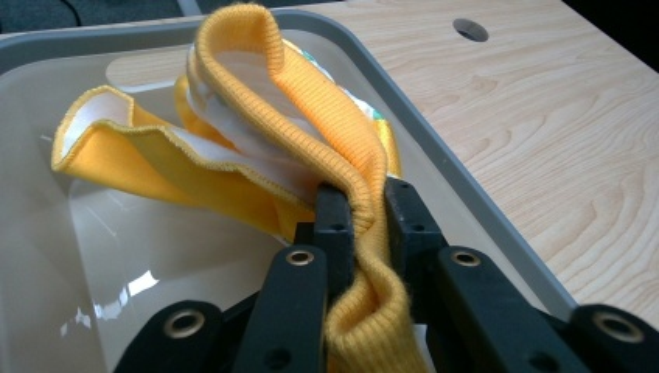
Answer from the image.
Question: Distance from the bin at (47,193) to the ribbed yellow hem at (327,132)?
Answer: 16.3 centimeters

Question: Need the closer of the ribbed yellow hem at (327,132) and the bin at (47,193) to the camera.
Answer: the ribbed yellow hem

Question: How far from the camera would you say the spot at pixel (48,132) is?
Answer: 17.7 centimeters

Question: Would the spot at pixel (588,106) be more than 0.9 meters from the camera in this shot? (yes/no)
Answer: no

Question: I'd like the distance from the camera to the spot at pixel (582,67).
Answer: 44.0 centimeters

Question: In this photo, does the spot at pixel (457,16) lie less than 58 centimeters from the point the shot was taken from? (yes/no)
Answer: yes

